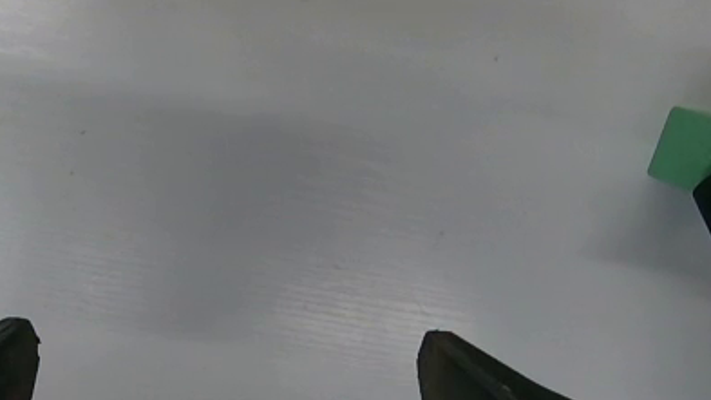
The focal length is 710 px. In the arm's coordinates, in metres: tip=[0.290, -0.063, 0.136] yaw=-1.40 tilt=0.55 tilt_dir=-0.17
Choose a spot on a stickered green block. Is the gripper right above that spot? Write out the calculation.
Stickered green block: pixel (699, 142)
Spot straight below the gripper: (170, 188)
Gap right in the picture ~ 0.203 m
Gap up in the picture ~ 0.015 m
Picture right, in the arm's axes = (cos(yaw), sin(yaw)) = (cos(-1.40), sin(-1.40)) = (0.170, -0.985)
Picture up, in the arm's axes = (-sin(yaw), cos(yaw)) = (0.985, 0.170)
Move = gap right * picture right + gap up * picture up = 0.203 * (0.170, -0.985) + 0.015 * (0.985, 0.170) = (0.049, -0.197) m
Target = tip + move = (0.290, -0.063) + (0.049, -0.197) = (0.339, -0.260) m
Length of the move = sqrt(0.049**2 + (-0.197)**2) = 0.203 m
Lined up (within 0.02 m)? 0.203 >= 0.02, so no
